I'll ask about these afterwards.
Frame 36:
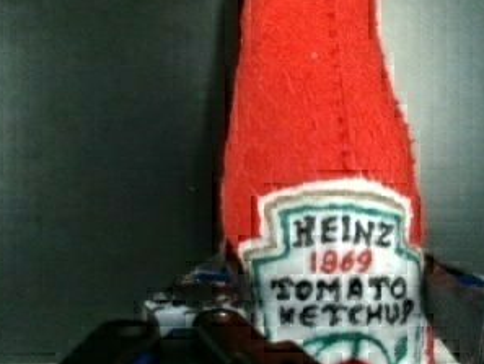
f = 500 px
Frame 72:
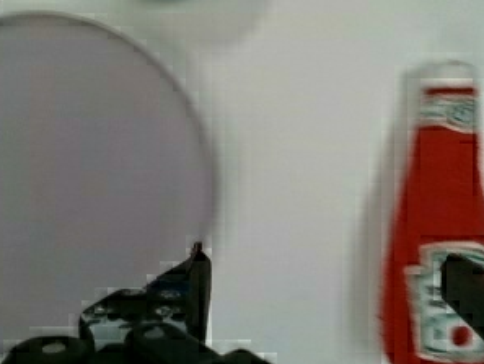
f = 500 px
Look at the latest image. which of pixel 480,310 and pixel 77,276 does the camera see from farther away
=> pixel 77,276
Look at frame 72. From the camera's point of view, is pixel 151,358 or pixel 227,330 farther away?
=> pixel 227,330
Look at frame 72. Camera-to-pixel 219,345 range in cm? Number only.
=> 33.2
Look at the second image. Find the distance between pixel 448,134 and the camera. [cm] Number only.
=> 33.1
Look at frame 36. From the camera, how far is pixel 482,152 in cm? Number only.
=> 20.6
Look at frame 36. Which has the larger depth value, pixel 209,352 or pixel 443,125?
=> pixel 443,125
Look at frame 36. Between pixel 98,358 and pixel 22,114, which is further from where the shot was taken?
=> pixel 22,114
